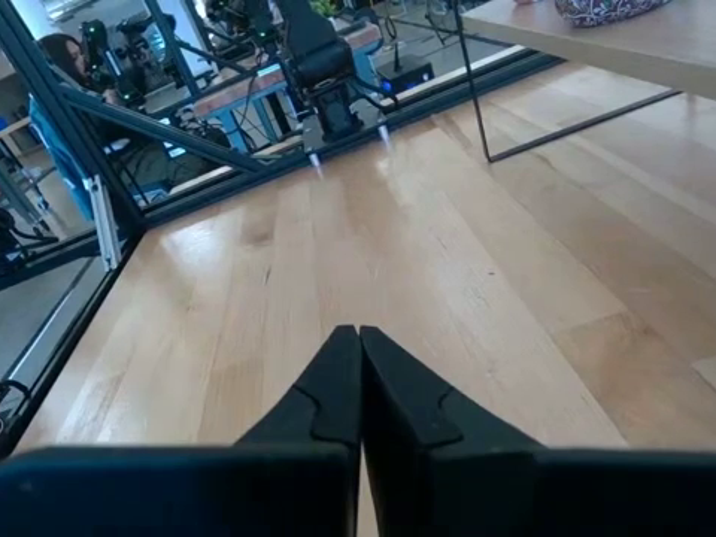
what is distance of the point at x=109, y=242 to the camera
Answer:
Roughly 66.4 cm.
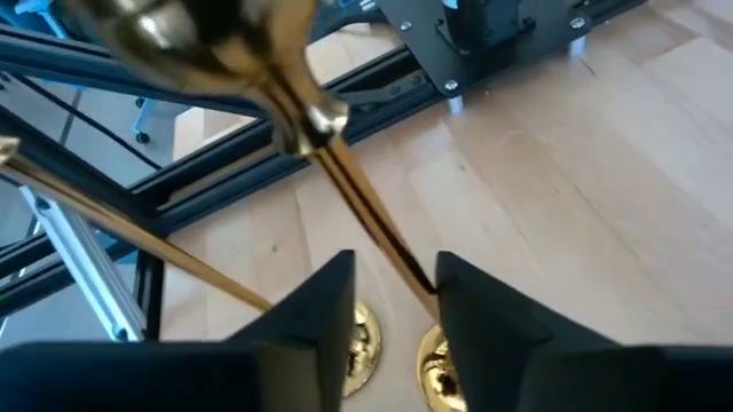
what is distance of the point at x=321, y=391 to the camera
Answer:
Roughly 6.1 cm.
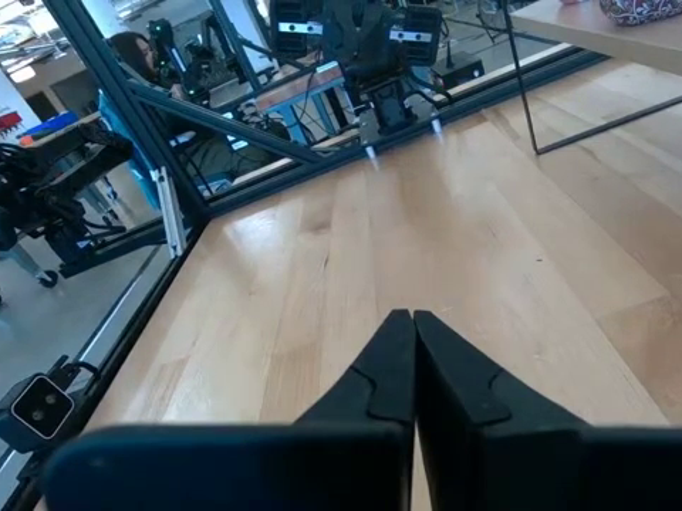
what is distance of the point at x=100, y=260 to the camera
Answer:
Roughly 84.1 cm.
